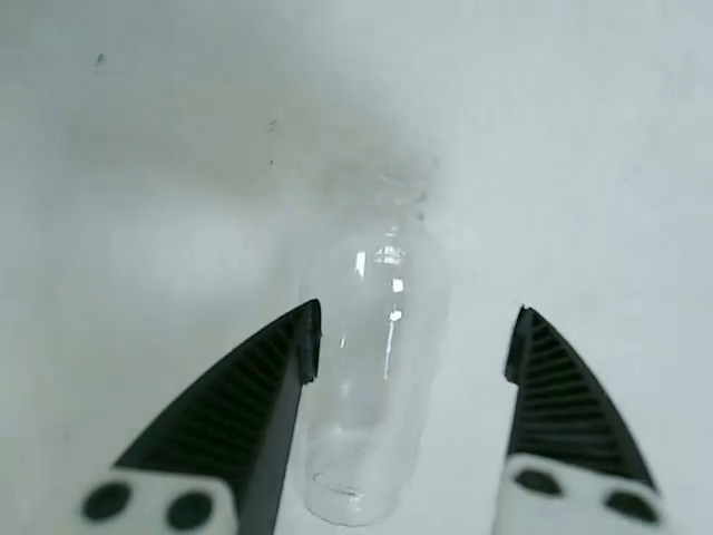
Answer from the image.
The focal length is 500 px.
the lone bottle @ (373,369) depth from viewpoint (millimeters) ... 174
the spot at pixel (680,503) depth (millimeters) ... 200
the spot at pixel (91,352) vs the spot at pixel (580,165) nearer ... spot at pixel (580,165)
